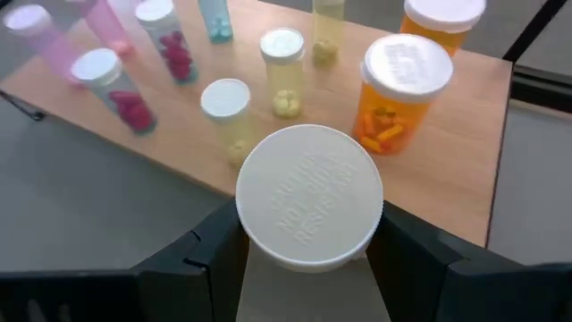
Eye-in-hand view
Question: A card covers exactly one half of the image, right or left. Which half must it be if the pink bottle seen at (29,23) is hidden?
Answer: Left

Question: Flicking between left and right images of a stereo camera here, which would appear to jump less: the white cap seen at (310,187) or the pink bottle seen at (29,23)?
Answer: The pink bottle

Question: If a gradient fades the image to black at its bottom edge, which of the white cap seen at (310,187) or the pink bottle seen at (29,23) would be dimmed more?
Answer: The white cap

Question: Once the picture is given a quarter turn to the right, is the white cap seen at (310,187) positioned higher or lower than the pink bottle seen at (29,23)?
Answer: Lower

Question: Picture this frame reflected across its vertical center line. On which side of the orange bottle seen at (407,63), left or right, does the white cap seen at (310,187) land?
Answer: Right

